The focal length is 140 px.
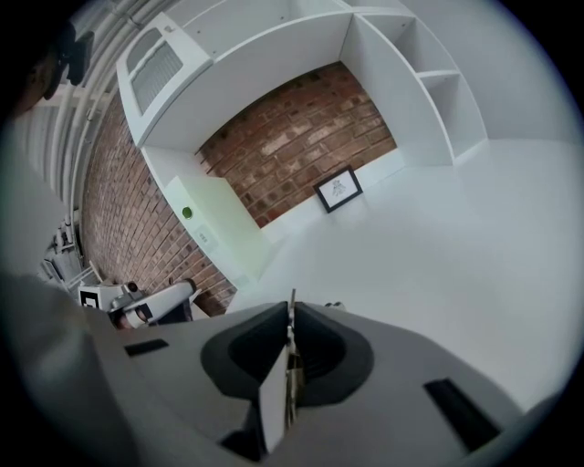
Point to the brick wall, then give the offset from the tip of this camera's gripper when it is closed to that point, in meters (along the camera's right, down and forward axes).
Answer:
[292, 137], offset (-0.003, -0.442, 0.377)

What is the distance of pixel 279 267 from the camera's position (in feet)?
1.132

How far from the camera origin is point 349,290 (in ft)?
0.558

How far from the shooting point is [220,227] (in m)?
0.310

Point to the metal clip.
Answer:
[292,360]

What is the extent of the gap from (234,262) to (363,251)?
0.277 m

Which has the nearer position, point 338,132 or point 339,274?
point 339,274

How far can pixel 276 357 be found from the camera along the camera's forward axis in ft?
0.281

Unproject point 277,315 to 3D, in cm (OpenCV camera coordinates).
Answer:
(-1.3, 6.2, 9.7)

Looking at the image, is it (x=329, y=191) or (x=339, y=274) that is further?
(x=329, y=191)

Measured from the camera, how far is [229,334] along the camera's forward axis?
0.180 ft

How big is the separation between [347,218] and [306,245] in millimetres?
136

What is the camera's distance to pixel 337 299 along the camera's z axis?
17.1 cm

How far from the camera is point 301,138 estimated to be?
0.485 meters

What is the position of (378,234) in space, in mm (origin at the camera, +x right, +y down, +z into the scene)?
(152, 0, 230)

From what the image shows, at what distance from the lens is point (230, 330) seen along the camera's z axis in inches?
2.31

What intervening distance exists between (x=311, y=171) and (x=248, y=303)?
51.0cm

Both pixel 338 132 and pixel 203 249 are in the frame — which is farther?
pixel 338 132

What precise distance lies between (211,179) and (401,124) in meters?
0.646
